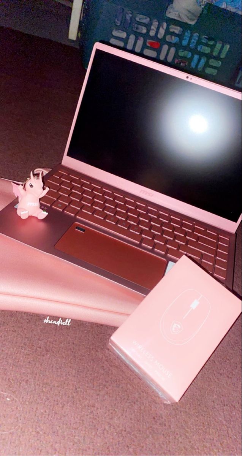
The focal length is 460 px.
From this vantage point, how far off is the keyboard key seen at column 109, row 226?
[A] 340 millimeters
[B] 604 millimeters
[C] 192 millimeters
B

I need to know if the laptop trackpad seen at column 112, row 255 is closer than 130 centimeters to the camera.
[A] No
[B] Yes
B

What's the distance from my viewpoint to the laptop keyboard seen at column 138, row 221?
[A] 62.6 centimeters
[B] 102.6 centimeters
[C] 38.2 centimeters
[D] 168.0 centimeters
A

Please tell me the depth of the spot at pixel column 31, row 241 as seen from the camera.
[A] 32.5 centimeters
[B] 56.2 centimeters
B

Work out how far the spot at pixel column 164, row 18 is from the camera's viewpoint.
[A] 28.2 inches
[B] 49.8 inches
A

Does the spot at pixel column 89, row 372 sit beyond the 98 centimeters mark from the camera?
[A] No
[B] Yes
A

